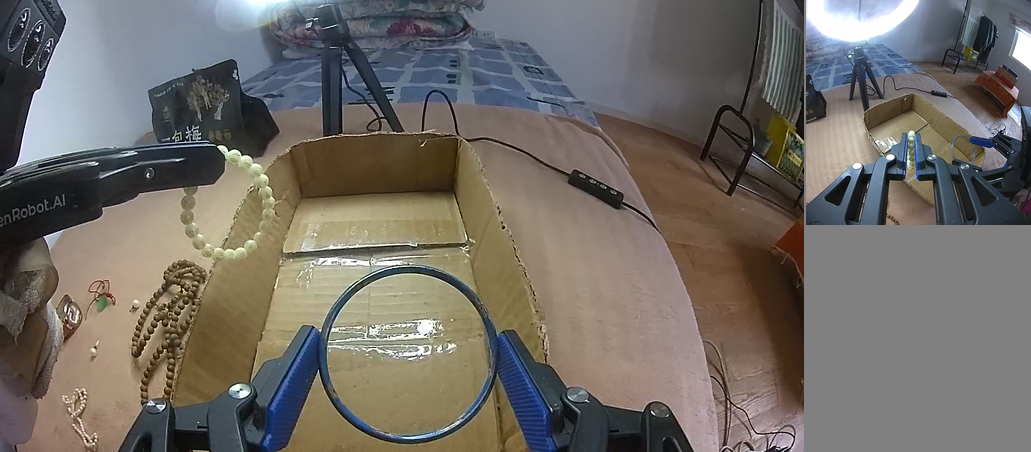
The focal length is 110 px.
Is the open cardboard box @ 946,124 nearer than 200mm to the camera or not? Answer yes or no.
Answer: No
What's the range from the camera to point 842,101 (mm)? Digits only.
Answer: 308
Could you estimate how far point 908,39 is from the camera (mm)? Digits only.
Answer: 1388
